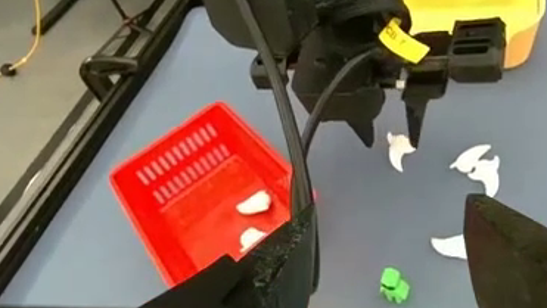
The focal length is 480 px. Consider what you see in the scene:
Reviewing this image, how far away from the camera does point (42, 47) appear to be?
2598 millimetres

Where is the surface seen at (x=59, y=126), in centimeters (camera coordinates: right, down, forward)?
(-87.0, -11.8, 209.0)

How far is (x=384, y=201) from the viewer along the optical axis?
0.377 meters

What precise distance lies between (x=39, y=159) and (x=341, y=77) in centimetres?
195.7

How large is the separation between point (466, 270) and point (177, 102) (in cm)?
35.2

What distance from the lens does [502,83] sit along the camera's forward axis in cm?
41.2

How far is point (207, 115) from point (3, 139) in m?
2.031

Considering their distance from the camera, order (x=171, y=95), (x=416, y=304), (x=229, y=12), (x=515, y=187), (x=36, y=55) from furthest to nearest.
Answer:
(x=36, y=55)
(x=171, y=95)
(x=515, y=187)
(x=416, y=304)
(x=229, y=12)

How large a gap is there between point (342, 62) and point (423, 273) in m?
0.162

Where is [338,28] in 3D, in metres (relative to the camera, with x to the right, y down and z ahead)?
(0.038, -0.074, 0.277)

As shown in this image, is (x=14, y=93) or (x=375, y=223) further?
(x=14, y=93)

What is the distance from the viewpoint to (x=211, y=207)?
1.398ft

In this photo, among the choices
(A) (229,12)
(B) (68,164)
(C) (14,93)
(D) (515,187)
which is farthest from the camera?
(C) (14,93)

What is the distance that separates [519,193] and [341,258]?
14.4cm

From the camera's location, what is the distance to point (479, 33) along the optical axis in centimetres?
29.0

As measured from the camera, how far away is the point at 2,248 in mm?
457

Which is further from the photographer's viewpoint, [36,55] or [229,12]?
[36,55]

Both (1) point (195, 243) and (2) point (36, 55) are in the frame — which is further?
(2) point (36, 55)

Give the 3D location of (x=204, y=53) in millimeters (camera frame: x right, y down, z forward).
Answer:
(-81, -121, 587)

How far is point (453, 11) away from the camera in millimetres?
483

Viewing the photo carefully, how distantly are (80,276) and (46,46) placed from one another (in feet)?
8.127

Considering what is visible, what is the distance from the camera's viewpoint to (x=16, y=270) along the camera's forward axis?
454 mm

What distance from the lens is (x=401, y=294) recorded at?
12.20 inches
